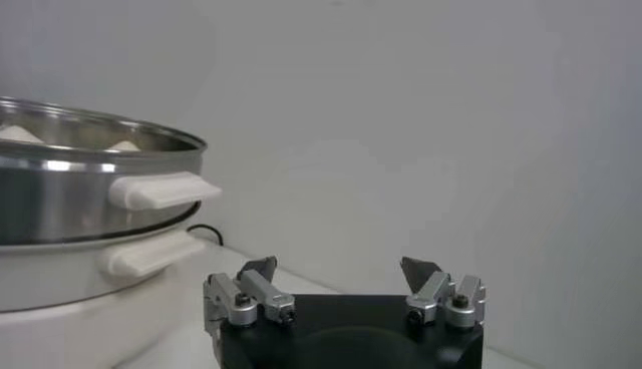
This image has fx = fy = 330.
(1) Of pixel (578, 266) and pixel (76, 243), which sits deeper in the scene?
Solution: pixel (578, 266)
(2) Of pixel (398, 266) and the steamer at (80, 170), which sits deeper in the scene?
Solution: pixel (398, 266)
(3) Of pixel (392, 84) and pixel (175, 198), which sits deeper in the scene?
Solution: pixel (392, 84)
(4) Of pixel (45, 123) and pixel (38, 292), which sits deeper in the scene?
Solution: pixel (45, 123)
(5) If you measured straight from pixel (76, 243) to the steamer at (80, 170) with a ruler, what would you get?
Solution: 5.4 cm
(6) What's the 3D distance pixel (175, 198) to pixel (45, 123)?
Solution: 31.9 cm
